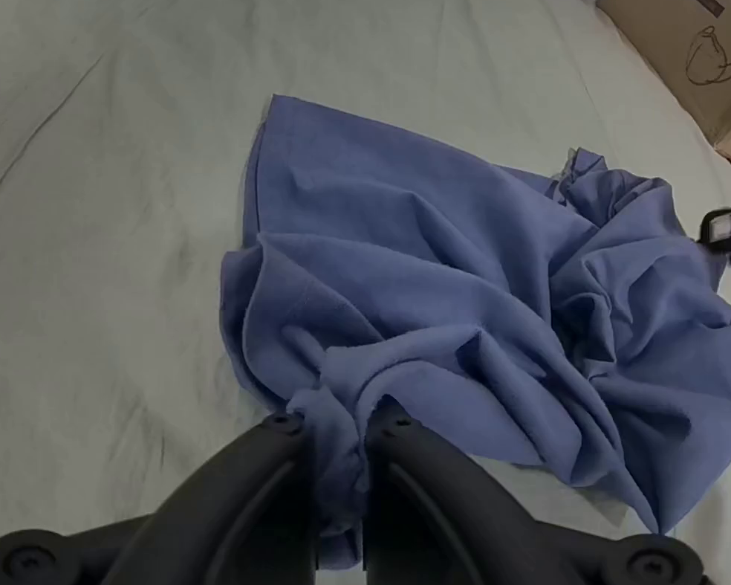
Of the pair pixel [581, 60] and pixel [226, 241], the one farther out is pixel [581, 60].
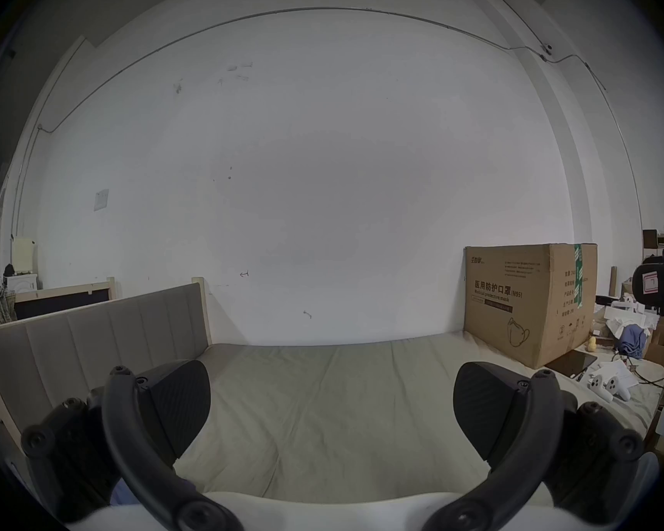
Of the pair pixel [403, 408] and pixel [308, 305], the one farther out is pixel [308, 305].
